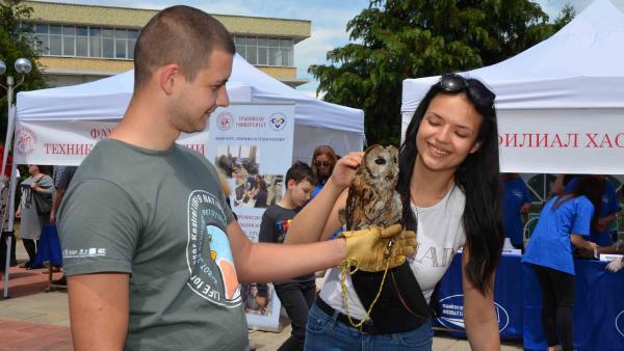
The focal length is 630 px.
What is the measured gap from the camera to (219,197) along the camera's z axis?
5.68ft

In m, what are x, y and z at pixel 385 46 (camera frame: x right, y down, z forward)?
(2.47, -4.37, 21.08)

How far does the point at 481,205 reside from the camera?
235 cm

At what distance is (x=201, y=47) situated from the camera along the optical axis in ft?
4.90

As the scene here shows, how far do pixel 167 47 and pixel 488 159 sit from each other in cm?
139

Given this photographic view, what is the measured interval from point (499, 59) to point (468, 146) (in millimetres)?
20567

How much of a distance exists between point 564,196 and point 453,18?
624 inches

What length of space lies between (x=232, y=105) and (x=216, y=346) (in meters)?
5.26

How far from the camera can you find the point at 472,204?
7.72 ft

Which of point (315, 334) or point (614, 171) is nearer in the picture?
point (315, 334)

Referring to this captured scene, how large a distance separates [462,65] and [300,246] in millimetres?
18980

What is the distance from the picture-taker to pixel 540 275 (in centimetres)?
570

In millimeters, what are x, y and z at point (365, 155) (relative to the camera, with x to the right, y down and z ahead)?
(174, -66, 2033)

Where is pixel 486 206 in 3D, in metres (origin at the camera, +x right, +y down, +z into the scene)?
(0.65, 0.12, 2.35)

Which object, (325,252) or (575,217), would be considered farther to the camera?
(575,217)

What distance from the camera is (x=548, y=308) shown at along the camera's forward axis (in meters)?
5.70

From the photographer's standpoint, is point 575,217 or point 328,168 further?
point 328,168

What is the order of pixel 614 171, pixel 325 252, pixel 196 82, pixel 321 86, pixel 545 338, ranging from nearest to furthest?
1. pixel 196 82
2. pixel 325 252
3. pixel 614 171
4. pixel 545 338
5. pixel 321 86

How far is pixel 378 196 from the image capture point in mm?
1982

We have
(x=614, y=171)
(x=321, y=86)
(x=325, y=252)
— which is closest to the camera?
(x=325, y=252)

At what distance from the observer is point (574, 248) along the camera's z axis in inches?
232

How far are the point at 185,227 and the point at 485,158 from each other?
1.36m

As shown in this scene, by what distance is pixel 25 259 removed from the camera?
41.4ft
